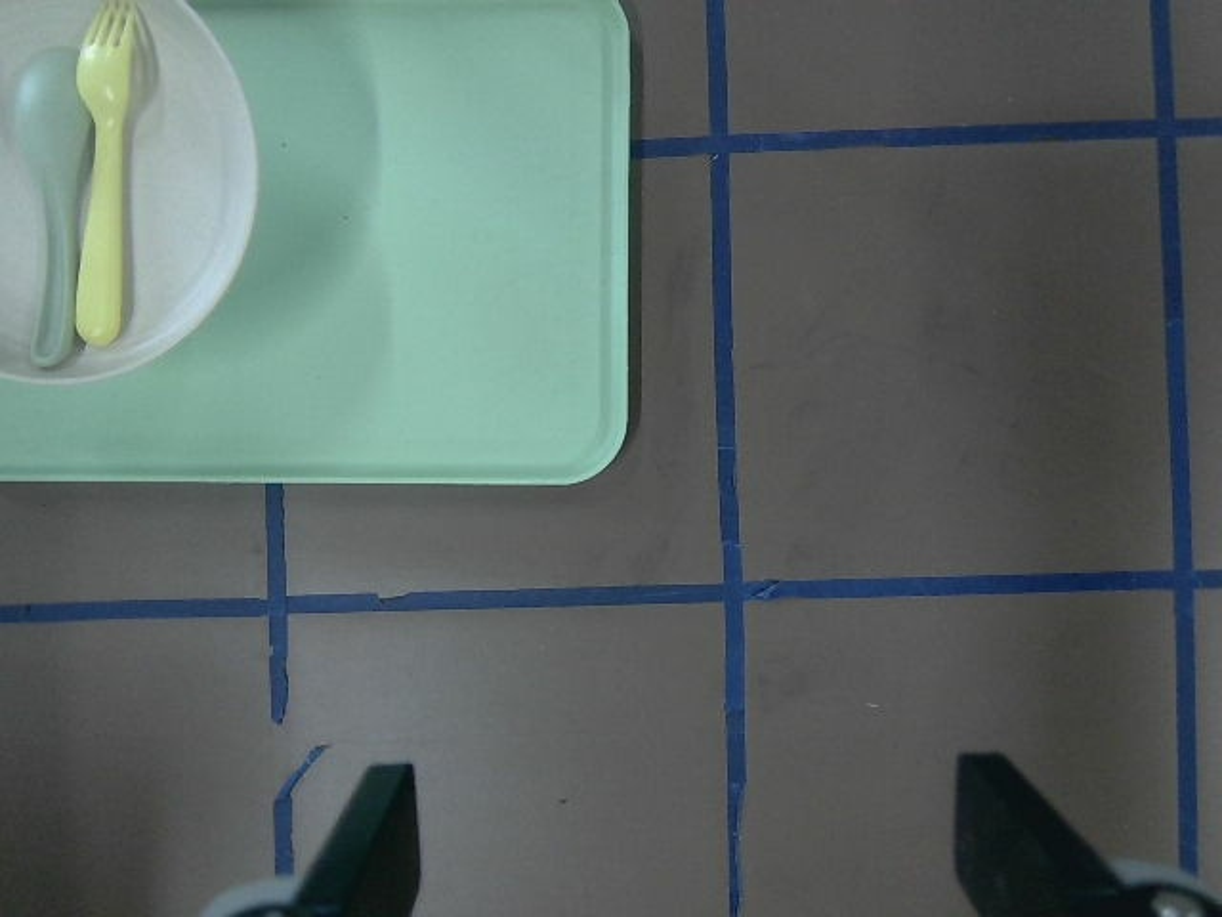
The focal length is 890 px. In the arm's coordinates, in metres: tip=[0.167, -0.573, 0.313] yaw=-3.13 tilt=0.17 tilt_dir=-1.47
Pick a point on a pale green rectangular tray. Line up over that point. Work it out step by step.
Pale green rectangular tray: pixel (422, 319)
Spot straight below the gripper: (653, 608)
Offset right in the image ≈ -0.119 m
Offset up in the image ≈ 0.156 m
Image right, in the arm's axes = (cos(yaw), sin(yaw)) = (cos(-3.13), sin(-3.13)) = (-1.000, -0.012)
Image up, in the arm's axes = (-sin(yaw), cos(yaw)) = (0.012, -1.000)
Move = offset right × image right + offset up × image up = -0.119 × (-1.000, -0.012) + 0.156 × (0.012, -1.000) = (0.121, -0.155) m
New position = tip + move = (0.167, -0.573) + (0.121, -0.155) = (0.288, -0.728) m
Distance to move = √(0.121² + (-0.155)²) = 0.197 m
Lined up before the move (within 0.02 m)? 0.197 ≥ 0.02, so no
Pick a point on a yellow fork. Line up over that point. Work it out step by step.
Yellow fork: pixel (104, 67)
Spot straight below the gripper: (653, 608)
Offset right in the image ≈ -0.258 m
Offset up in the image ≈ 0.270 m
Image right, in the arm's axes = (cos(yaw), sin(yaw)) = (cos(-3.13), sin(-3.13)) = (-1.000, -0.012)
Image up, in the arm's axes = (-sin(yaw), cos(yaw)) = (0.012, -1.000)
Move = offset right × image right + offset up × image up = -0.258 × (-1.000, -0.012) + 0.270 × (0.012, -1.000) = (0.261, -0.267) m
New position = tip + move = (0.167, -0.573) + (0.261, -0.267) = (0.428, -0.840) m
Distance to move = √(0.261² + (-0.267)²) = 0.373 m
Lined up before the move (within 0.02 m)? 0.373 ≥ 0.02, so no
